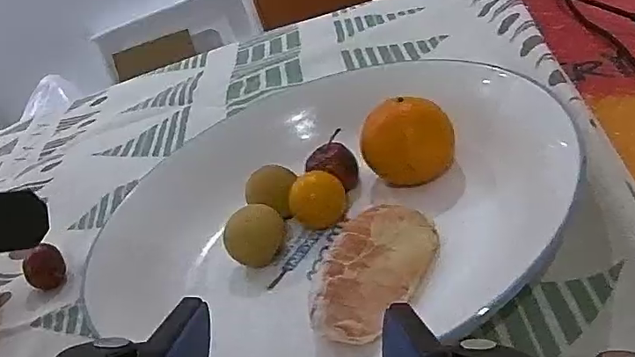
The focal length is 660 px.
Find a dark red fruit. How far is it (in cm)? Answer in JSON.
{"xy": [334, 158], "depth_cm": 30.1}
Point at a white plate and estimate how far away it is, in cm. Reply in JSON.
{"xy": [500, 209], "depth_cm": 24.1}
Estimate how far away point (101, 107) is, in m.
0.569
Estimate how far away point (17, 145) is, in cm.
57.4
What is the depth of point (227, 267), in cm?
28.9
